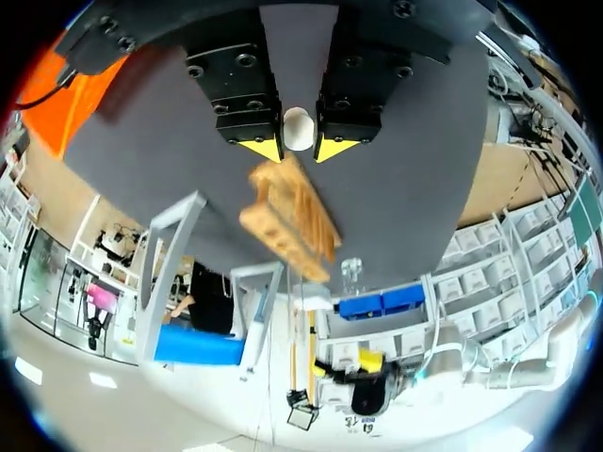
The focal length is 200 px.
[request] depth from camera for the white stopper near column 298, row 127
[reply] 9.1 centimeters.
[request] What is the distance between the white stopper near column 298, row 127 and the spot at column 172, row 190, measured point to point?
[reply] 28.6 centimeters.
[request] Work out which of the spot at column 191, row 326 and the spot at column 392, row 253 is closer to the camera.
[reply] The spot at column 392, row 253.
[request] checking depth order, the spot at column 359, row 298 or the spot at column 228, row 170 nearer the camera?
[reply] The spot at column 228, row 170.
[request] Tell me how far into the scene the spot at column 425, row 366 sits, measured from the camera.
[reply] 30.0 centimeters.
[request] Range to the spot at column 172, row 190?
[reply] 28.4 centimeters.
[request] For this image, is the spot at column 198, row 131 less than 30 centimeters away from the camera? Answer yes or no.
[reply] Yes.
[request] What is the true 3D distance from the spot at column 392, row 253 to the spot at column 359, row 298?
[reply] 144.9 centimeters.
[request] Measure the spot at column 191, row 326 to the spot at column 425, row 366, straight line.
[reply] 228.1 centimeters.
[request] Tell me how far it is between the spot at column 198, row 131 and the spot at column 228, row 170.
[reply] 7.6 centimeters.
